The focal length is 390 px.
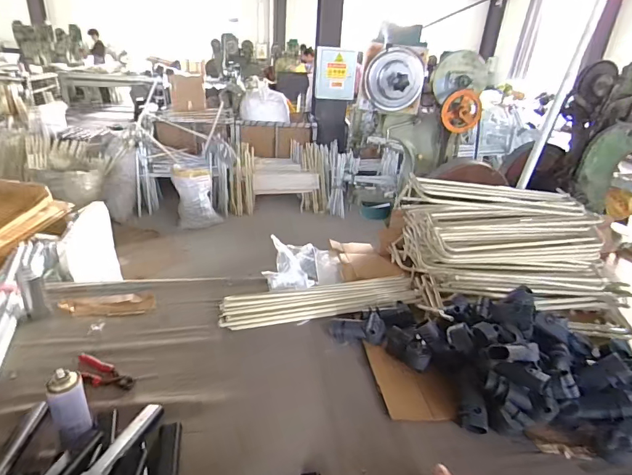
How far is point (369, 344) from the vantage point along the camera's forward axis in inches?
45.78

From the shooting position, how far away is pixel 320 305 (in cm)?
131.0

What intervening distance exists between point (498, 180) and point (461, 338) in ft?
3.08

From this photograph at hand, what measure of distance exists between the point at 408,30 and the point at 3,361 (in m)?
1.73

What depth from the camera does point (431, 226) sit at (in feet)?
4.80

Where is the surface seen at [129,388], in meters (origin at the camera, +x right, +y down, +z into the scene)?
(-0.475, 0.386, 1.003)

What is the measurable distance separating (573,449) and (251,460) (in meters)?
0.74

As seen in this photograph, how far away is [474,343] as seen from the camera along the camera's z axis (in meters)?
1.03

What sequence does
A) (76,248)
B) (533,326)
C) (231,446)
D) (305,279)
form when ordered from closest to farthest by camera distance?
(231,446)
(533,326)
(305,279)
(76,248)

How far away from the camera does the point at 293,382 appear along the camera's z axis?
1.05m

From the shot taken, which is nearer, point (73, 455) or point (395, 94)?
point (73, 455)

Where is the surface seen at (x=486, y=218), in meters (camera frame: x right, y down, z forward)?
(0.809, -0.089, 1.868)

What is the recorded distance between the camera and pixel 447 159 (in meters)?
1.86

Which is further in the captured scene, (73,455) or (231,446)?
(231,446)

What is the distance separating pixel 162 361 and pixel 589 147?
2200 mm

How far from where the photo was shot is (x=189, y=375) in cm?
106.0

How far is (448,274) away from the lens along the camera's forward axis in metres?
1.33

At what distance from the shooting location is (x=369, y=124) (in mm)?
1742

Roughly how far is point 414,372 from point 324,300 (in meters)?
0.38

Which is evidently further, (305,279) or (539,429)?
(305,279)

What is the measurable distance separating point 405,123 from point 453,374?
1.10 m

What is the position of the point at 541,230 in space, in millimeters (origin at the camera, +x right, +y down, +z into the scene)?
(988, -31, 1725)

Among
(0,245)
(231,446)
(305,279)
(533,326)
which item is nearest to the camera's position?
(231,446)
